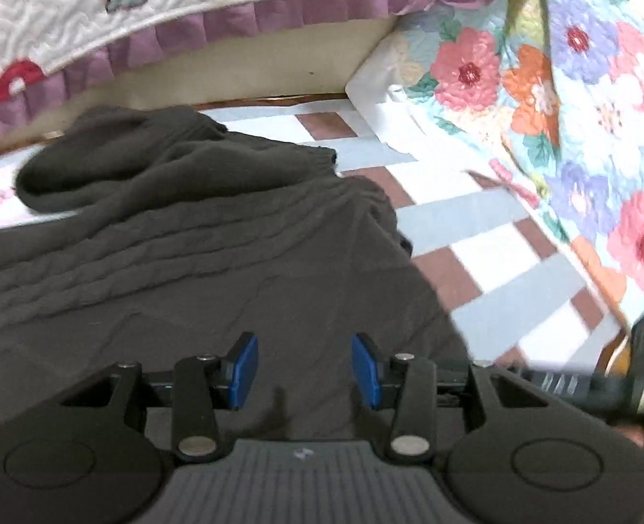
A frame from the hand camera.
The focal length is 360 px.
I'm checking: the dark grey knitted sweater at (181,258) further than 68 centimetres from the camera?
(A) No
(B) Yes
Answer: (A) No
How much distance separates the camera from the purple frill at (100,66)?
(A) 70.1 centimetres
(B) 153.4 centimetres
(C) 32.0 centimetres
Answer: (C) 32.0 centimetres
What distance separates point (3,165) from the camera?
(A) 13.0 centimetres
(B) 33.0 centimetres
(C) 52.4 centimetres
(D) 20.7 centimetres
Answer: (B) 33.0 centimetres
For this photo, is point (530,109) or the floral quilt at (588,117) closer to the camera?
(A) point (530,109)
(B) the floral quilt at (588,117)
Answer: (B) the floral quilt at (588,117)
Which lies at a shorter distance from the camera: the checked bedsheet at (482,228) or point (137,57)?
(A) the checked bedsheet at (482,228)
(B) point (137,57)
Answer: (B) point (137,57)
Estimate the distance that separates the dark grey knitted sweater at (181,258) and the purple frill at (100,66).
(A) 26.3 centimetres
(B) 208.3 centimetres
(C) 52.5 centimetres
(D) 104.6 centimetres
Answer: (A) 26.3 centimetres
Distance of point (368,123) relative to the floral quilt at (588,117)?
(A) 37.1 centimetres
(B) 25.3 centimetres
Answer: (A) 37.1 centimetres
